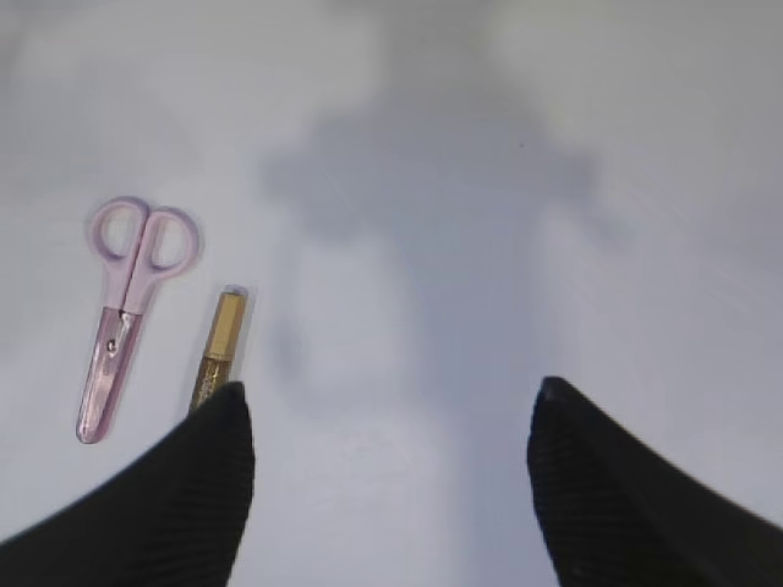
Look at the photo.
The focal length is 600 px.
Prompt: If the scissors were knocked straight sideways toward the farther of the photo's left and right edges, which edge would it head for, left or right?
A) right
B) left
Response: A)

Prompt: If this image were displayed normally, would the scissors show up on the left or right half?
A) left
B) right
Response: A)

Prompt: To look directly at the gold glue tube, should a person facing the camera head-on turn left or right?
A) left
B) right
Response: B)

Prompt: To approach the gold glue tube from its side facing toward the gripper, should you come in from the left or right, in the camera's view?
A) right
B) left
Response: A)

